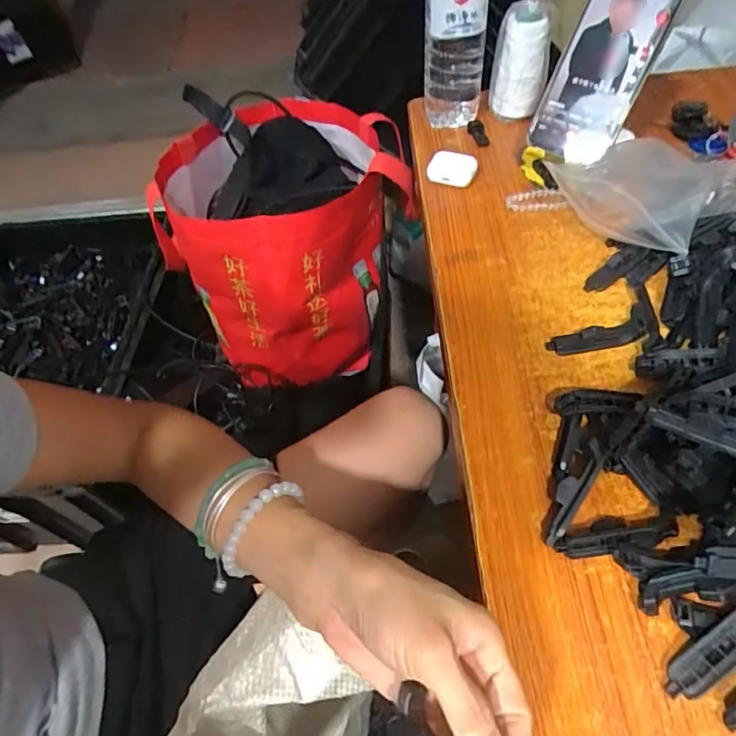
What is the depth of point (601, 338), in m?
0.410
